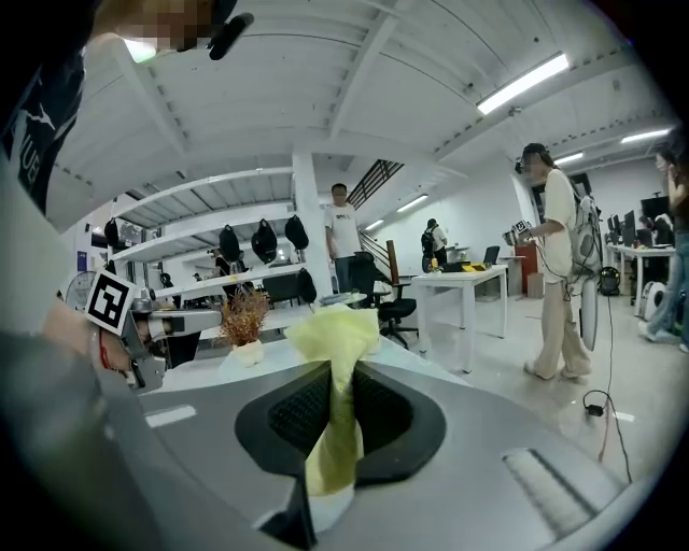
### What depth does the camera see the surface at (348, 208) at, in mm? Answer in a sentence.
In this image, the depth of the surface at (348, 208) is roughly 2085 millimetres.

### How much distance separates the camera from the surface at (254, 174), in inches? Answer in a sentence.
The distance between the lens and the surface at (254, 174) is 44.1 inches.

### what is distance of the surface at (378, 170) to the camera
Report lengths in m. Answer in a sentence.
The z-distance from the camera to the surface at (378, 170) is 4.255 metres.

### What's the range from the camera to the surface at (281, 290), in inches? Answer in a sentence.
The depth of the surface at (281, 290) is 71.0 inches.

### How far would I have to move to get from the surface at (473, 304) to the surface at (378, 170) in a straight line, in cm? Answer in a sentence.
The segment joining the surface at (473, 304) and the surface at (378, 170) has a length of 470.1 centimetres.

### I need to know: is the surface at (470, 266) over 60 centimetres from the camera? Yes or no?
yes

